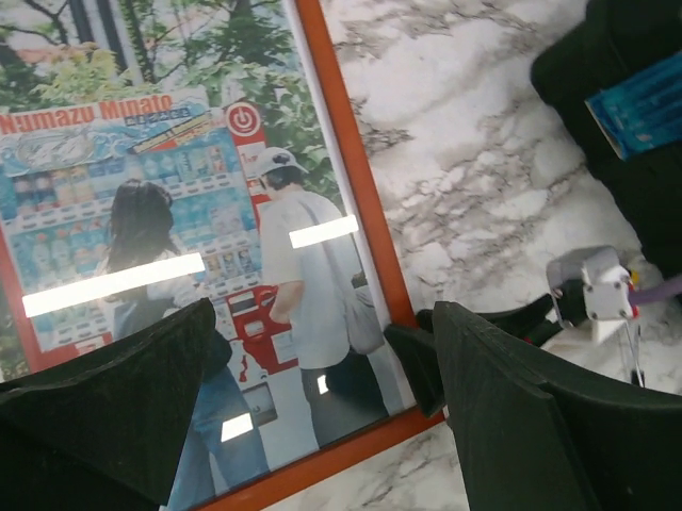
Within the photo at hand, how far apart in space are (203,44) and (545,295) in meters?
0.33

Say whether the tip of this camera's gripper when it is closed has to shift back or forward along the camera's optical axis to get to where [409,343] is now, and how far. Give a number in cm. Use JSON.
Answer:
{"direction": "forward", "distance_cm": 18.3}

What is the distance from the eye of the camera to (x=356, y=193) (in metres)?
0.37

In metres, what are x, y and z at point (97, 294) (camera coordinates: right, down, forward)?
(-0.178, 0.024, 0.298)

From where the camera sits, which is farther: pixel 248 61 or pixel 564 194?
pixel 564 194

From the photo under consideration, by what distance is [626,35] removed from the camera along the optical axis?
12.85 inches

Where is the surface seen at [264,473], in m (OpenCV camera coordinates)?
(-0.063, 0.171, 0.333)

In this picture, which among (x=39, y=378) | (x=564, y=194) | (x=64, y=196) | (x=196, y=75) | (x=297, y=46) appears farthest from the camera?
(x=564, y=194)

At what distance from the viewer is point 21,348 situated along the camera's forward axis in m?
0.28

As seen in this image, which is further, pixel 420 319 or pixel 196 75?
pixel 420 319

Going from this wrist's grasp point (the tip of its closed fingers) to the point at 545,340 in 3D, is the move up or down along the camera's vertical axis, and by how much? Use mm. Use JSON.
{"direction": "down", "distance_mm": 32}

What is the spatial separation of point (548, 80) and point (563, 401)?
44.7 cm

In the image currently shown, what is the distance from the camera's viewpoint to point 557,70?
40.4 cm

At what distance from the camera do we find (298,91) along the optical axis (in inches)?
14.20

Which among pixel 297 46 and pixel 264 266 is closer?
pixel 264 266

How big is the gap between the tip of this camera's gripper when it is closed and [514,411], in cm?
7.7

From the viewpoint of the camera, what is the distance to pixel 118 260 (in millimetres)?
305

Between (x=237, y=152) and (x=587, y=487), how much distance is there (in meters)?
0.33

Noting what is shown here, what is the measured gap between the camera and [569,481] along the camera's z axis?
6.7 cm

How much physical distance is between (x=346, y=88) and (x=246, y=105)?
94 millimetres

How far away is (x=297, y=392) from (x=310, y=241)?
4.96 inches

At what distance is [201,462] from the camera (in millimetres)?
318

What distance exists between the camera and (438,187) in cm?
40.1

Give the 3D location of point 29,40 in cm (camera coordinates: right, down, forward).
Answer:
(-22.6, -15.8, 29.8)

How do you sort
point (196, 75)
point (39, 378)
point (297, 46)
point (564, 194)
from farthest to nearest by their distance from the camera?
point (564, 194) > point (297, 46) > point (196, 75) > point (39, 378)

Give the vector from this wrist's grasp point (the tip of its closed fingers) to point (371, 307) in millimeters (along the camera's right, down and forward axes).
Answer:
(31, 22, 219)

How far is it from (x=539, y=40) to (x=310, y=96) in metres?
0.28
